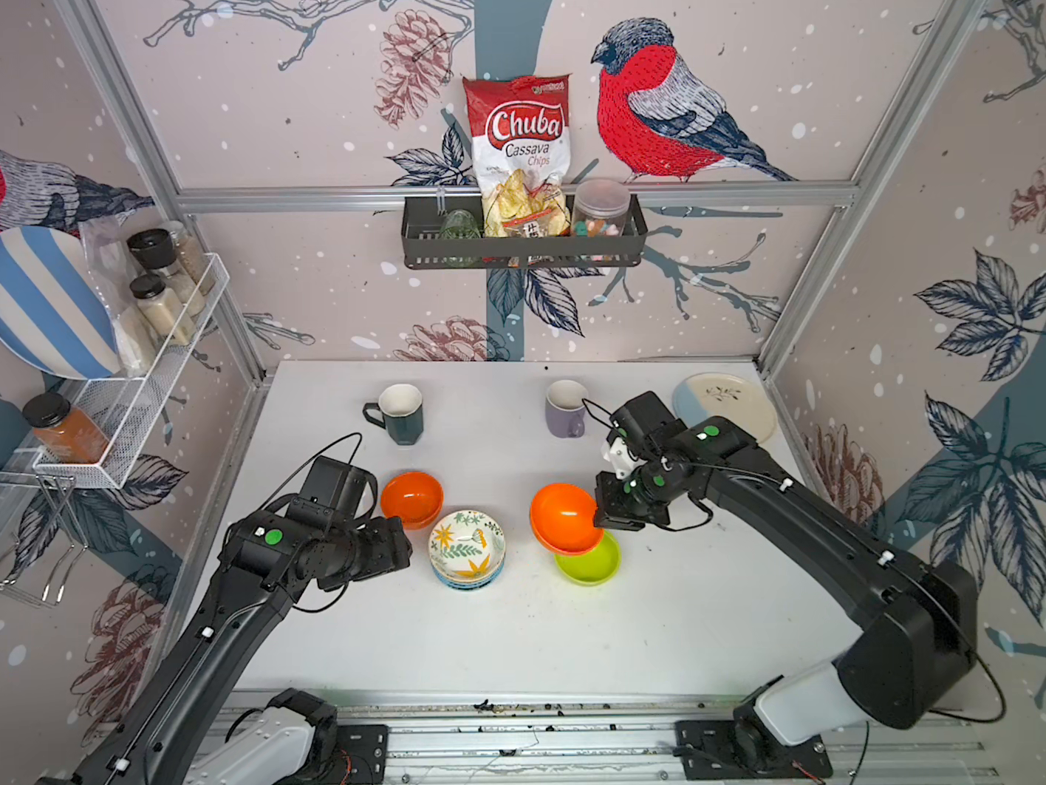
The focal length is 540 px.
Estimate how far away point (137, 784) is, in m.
0.380
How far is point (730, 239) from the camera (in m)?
1.063
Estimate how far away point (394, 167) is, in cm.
93.8
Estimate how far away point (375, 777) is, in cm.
72.3
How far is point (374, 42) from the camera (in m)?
0.797
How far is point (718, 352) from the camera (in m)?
1.278
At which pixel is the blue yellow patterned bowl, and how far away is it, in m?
(484, 583), 0.843 m
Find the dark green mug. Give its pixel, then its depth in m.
(400, 407), 1.067 m
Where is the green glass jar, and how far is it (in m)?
(458, 225), 0.946 m
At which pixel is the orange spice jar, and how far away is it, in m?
(63, 434), 0.620 m
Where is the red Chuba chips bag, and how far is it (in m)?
(520, 125), 0.804 m
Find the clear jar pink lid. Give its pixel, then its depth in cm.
(602, 206), 82.9 cm
